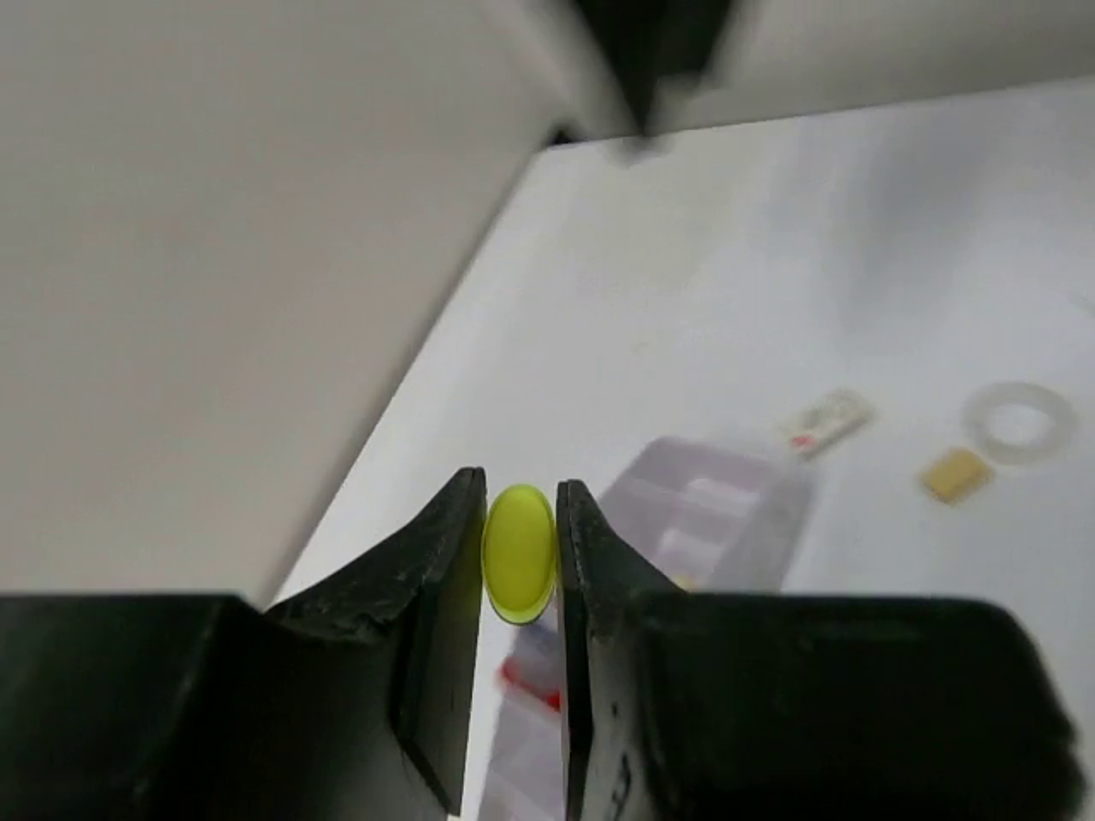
At full length, the small white eraser at (842, 411) measures close to 63 millimetres.
The width across the tan eraser at (960, 471) works out to 38 millimetres.
Straight-line distance, the tan eraser at (960, 471) to the small white eraser at (842, 411): 89 millimetres.
